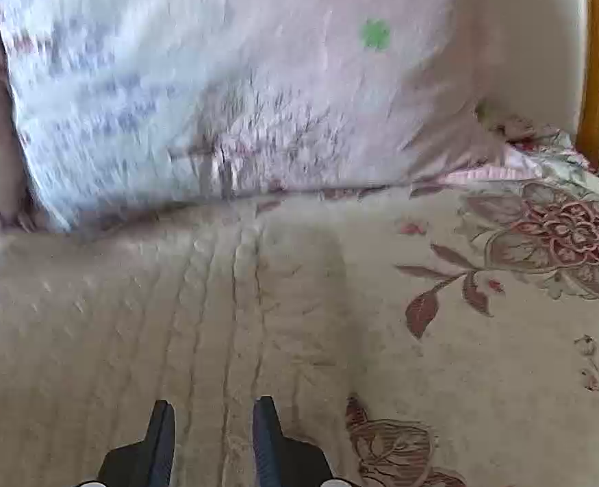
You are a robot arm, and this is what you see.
Pixel (x=17, y=190) is how far from the bedspread at (x=558, y=374)?
around 0.422 m

Pixel (x=126, y=7) is how far from pixel (x=22, y=8)?
around 0.092 m

Pixel (x=322, y=156) is how far from pixel (x=383, y=96)?
around 0.064 m

Pixel (x=223, y=466) is how far from pixel (x=548, y=151)?
around 0.426 m

For this image, determine the depth of the bedspread at (x=558, y=374).
around 0.189 m

Which is the far one, pixel (x=223, y=466) or pixel (x=17, y=190)?
pixel (x=17, y=190)

what depth is pixel (x=383, y=96) at
around 0.286 m

